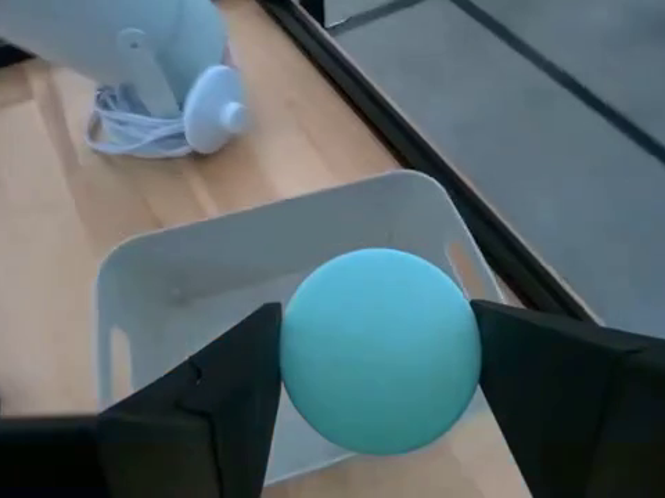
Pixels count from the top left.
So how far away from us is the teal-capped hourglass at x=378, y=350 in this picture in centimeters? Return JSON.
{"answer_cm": 9.5}
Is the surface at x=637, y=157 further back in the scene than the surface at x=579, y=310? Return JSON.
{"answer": true}
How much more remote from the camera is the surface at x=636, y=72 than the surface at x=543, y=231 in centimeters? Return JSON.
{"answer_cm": 34.4}
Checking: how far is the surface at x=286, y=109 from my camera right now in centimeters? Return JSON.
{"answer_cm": 40.4}
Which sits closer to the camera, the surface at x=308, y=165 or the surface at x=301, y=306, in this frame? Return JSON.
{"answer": "surface at x=301, y=306"}
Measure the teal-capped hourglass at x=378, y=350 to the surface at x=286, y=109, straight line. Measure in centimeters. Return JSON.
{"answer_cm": 34.5}
